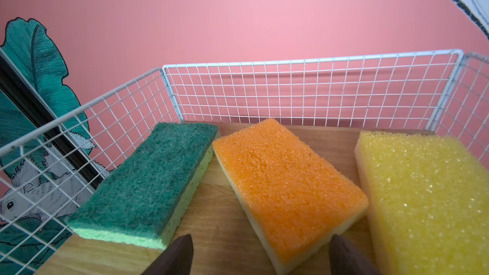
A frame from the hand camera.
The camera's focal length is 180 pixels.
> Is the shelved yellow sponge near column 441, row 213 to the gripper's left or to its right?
right
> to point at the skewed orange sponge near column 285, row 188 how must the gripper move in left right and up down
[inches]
0.7 right, 0.2 up
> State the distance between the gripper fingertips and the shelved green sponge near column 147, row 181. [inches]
3.9
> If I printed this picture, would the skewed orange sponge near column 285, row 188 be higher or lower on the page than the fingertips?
higher
